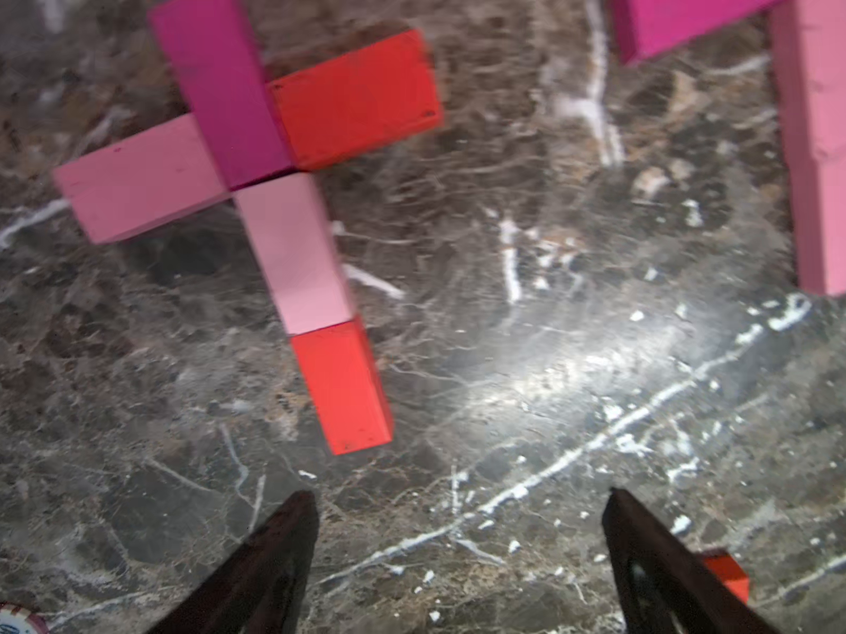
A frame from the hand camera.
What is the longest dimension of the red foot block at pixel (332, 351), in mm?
59 mm.
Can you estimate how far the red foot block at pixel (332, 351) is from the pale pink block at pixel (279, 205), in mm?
62 mm.
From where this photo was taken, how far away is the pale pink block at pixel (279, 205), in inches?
5.7 in.
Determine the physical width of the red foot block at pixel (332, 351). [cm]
3.2 cm.
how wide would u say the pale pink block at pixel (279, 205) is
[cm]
3.2 cm.
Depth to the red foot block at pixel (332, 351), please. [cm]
16.1 cm.
